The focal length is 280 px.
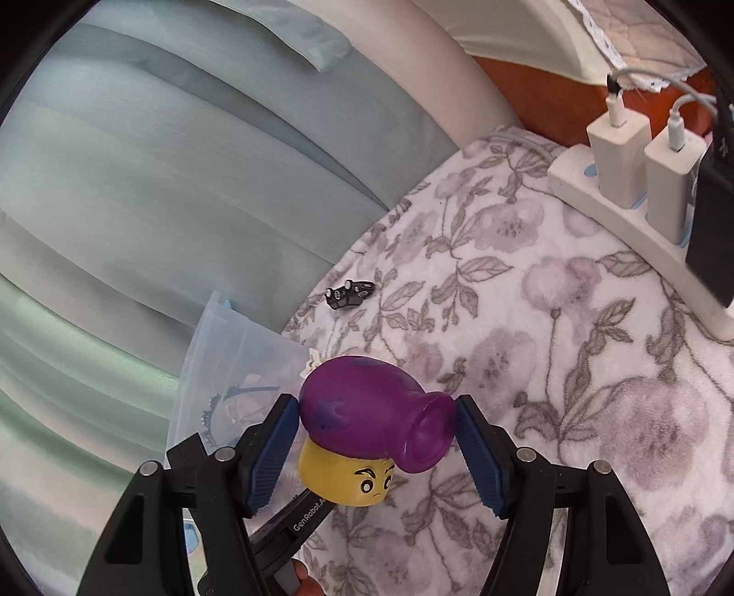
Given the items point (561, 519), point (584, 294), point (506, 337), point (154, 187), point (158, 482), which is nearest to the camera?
point (158, 482)

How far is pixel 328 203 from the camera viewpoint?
0.318m

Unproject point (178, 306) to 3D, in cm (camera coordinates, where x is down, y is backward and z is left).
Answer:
(-2.6, -37.3, 30.8)

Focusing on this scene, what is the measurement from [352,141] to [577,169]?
0.749ft

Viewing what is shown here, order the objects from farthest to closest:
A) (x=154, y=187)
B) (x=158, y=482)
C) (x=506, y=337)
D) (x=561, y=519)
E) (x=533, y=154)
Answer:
(x=154, y=187) > (x=533, y=154) > (x=506, y=337) > (x=561, y=519) > (x=158, y=482)

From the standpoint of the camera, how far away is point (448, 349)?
21.5 centimetres

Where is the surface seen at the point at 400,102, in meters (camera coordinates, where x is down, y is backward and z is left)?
(-0.250, -0.246, -0.033)

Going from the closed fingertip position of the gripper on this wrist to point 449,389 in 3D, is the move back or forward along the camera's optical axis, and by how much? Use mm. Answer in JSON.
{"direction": "forward", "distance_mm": 70}

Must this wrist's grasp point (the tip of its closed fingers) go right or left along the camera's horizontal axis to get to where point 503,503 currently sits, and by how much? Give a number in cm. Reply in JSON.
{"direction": "right", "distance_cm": 3.5}

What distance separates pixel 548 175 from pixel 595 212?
0.157 ft

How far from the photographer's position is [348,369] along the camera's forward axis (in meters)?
0.115

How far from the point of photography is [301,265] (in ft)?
1.296

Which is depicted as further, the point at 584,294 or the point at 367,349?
the point at 367,349

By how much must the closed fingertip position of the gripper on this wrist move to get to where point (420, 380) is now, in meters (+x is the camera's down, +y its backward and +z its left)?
(0.010, -0.096, -0.039)

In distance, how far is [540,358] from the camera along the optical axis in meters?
0.154

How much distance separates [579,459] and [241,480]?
0.160 metres

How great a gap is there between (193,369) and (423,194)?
0.333 meters

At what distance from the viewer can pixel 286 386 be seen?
0.341m

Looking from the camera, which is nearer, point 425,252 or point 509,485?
point 509,485

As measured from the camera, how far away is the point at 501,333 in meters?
0.183

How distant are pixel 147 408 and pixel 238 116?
528 millimetres

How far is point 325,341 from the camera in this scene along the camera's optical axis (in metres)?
0.370

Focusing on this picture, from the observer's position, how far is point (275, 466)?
8.3 cm

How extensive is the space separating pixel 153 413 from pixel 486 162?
26.93 inches

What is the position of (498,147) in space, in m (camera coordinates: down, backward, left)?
(-0.197, -0.248, -0.143)

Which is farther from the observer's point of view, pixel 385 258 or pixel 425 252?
pixel 385 258

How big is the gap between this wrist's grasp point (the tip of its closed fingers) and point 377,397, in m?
0.028
